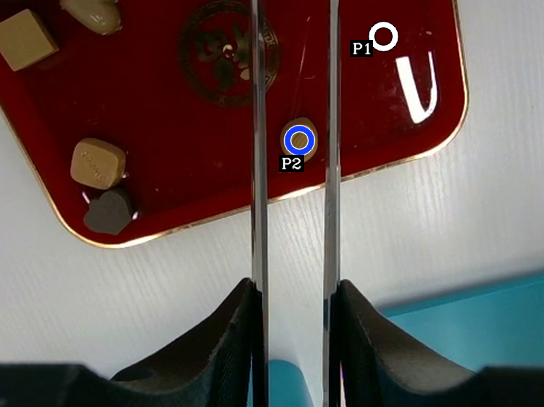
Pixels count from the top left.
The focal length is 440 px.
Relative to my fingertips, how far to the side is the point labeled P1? 4.8 centimetres to the right.
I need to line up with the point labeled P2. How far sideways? 0.1 centimetres to the right.
